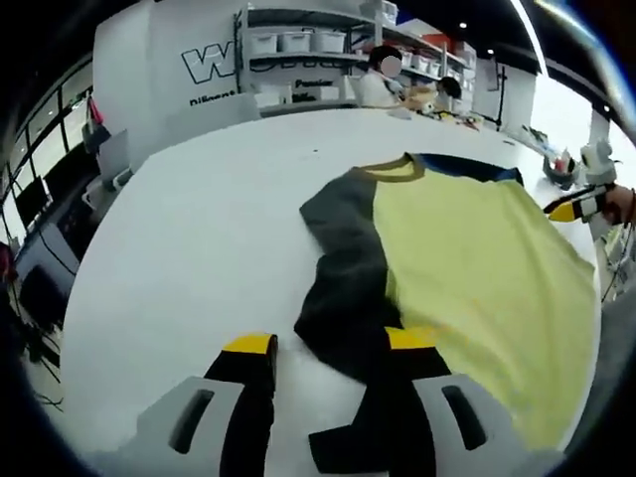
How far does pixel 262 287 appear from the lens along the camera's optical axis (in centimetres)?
15.6

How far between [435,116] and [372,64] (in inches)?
27.39

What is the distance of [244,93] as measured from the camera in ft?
2.62

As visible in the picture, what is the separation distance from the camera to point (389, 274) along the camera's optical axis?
0.453ft

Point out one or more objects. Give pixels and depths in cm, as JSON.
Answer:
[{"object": "white table", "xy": [179, 229], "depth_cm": 21.8}]

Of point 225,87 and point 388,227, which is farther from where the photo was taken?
point 225,87

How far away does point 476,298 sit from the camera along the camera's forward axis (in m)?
0.13

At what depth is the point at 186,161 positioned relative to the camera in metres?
0.43

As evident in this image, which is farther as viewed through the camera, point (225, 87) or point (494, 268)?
point (225, 87)

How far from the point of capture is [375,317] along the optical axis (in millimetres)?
124

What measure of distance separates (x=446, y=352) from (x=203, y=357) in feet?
0.53

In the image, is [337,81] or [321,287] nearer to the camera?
[321,287]

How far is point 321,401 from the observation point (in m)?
0.09

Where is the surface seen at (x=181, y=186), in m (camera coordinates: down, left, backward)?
(-0.094, 0.257, -0.313)

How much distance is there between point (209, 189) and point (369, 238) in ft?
0.85

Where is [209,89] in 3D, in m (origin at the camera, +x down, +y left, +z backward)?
(-1.638, 1.255, -1.644)

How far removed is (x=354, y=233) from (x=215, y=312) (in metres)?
0.13

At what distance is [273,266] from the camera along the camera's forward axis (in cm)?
17.3
